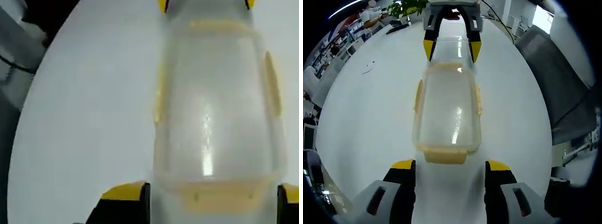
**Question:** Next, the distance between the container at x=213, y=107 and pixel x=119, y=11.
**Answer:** 21 centimetres.

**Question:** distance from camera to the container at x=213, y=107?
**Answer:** 17 centimetres.

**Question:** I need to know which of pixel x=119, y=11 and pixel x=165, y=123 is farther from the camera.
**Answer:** Pixel x=119, y=11.

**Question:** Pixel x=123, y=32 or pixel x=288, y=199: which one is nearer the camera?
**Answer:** Pixel x=288, y=199.

